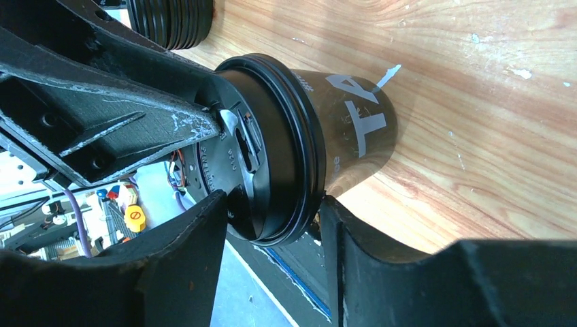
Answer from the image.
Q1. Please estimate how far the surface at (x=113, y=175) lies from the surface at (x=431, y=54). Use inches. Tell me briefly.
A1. Straight-line distance, the surface at (x=113, y=175) to the surface at (x=431, y=54): 7.1 in.

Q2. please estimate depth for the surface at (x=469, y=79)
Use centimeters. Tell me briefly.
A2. From where the picture was taken, the surface at (x=469, y=79) is about 14.4 cm away.

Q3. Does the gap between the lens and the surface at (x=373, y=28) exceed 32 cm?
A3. Nope

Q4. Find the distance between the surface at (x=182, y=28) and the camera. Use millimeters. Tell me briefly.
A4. In this image, the depth of the surface at (x=182, y=28) is roughly 285 mm.

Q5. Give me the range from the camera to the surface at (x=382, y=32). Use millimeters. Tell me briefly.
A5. Seen from the camera, the surface at (x=382, y=32) lies at a depth of 172 mm.

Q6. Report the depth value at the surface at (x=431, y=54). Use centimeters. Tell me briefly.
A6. From the viewpoint of this photo, the surface at (x=431, y=54) is 15.4 cm away.

